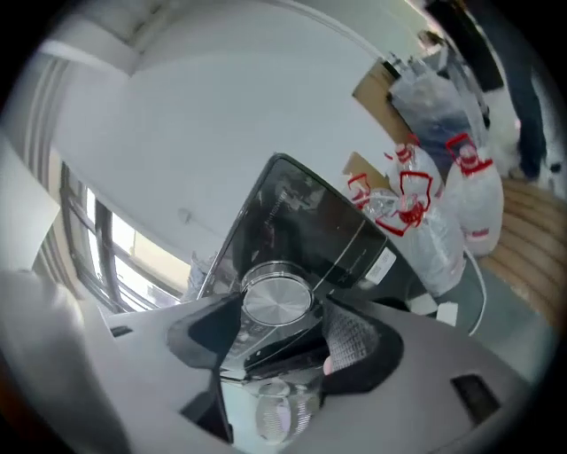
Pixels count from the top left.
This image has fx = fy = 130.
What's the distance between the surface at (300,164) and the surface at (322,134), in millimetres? 841 mm.
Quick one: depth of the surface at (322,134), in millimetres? 705 mm.
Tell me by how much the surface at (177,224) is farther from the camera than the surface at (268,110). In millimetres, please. 180 mm.
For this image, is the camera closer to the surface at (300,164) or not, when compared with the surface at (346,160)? Yep.
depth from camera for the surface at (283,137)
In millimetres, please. 699 mm.
